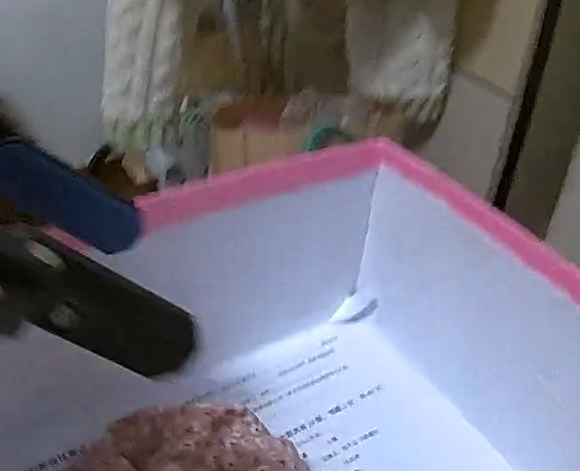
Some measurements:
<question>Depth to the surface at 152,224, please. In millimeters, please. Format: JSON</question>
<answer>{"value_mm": 263}</answer>
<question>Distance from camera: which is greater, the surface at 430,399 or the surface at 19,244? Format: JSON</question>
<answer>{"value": "surface at 430,399"}</answer>
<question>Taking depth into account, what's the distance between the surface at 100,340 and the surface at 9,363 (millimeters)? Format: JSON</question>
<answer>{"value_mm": 134}</answer>
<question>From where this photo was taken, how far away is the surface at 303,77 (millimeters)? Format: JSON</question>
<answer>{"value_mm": 1396}</answer>
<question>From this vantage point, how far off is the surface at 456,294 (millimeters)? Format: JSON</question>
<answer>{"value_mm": 301}</answer>
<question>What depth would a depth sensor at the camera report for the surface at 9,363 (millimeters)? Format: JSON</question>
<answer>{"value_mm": 251}</answer>
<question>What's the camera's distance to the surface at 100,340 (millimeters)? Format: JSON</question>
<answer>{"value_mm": 141}</answer>
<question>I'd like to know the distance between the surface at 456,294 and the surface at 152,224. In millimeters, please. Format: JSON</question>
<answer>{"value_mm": 140}</answer>
